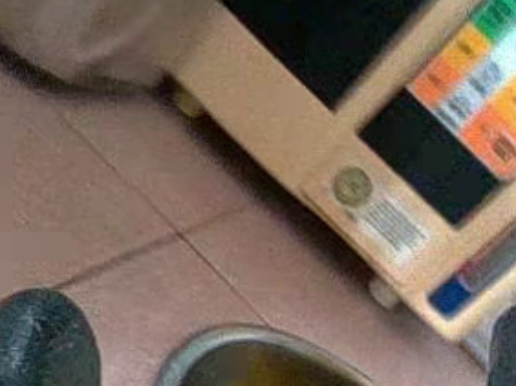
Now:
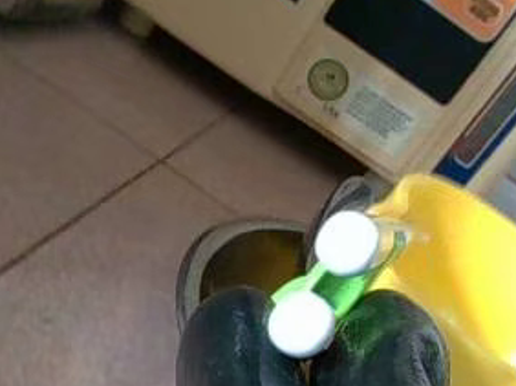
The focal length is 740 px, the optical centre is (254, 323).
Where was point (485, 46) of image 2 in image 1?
[503, 184]
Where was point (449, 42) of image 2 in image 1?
[469, 174]
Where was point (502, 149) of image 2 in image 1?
[506, 279]
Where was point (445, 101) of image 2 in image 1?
[458, 226]
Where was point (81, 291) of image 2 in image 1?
hidden
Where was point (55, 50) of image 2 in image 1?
[106, 118]
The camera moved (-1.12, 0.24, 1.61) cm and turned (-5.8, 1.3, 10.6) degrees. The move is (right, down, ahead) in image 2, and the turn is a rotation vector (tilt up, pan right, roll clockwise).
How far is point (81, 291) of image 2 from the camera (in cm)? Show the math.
Same point in image 1: hidden, so can't triangulate
Depth ≈ 19.7 cm
